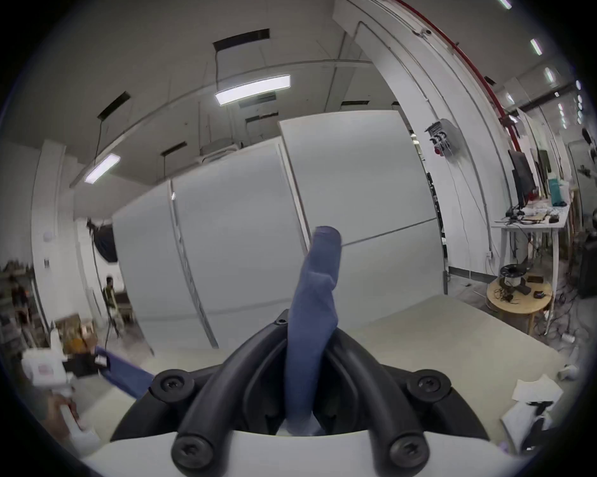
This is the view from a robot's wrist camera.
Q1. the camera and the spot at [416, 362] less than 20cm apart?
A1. No

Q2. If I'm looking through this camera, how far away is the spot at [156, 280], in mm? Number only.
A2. 1301

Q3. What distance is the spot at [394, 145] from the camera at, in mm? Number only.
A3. 1311

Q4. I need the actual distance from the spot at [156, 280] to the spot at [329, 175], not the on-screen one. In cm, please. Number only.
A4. 176.7

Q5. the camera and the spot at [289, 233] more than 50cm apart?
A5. Yes

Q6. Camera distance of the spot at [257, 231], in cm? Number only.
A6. 131.2

